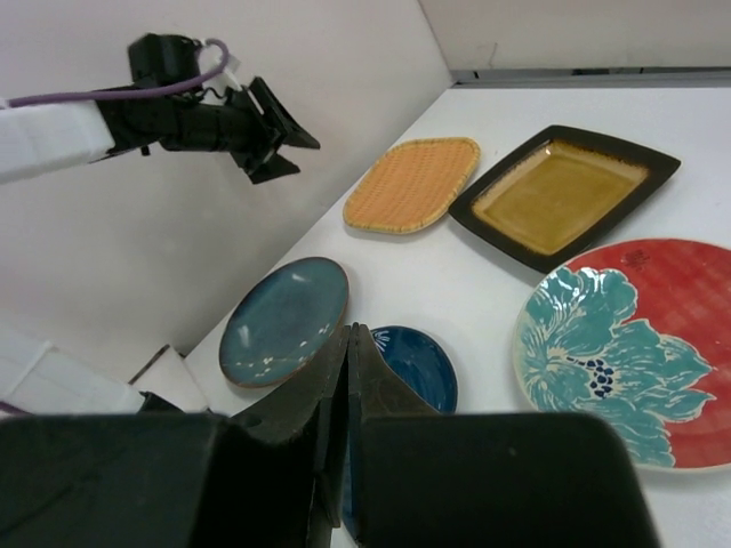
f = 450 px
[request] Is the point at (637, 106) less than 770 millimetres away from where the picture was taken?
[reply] yes
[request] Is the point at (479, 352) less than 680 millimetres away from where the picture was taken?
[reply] yes
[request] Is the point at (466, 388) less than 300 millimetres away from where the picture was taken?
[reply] no
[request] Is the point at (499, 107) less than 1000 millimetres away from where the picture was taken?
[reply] yes
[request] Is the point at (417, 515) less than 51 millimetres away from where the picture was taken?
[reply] yes
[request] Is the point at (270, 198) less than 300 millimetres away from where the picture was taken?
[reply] no
